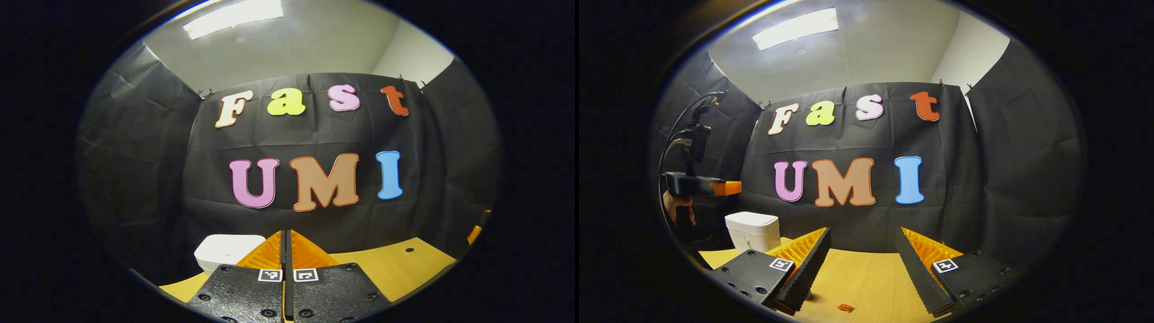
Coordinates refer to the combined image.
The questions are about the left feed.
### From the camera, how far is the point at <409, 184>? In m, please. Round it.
0.52 m

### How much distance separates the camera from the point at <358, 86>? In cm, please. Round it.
66 cm

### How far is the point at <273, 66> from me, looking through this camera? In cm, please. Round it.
161 cm

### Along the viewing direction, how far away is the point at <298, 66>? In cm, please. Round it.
163 cm

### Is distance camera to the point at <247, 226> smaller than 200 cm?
Yes

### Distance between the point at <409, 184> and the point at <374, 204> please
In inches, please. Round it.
9 in

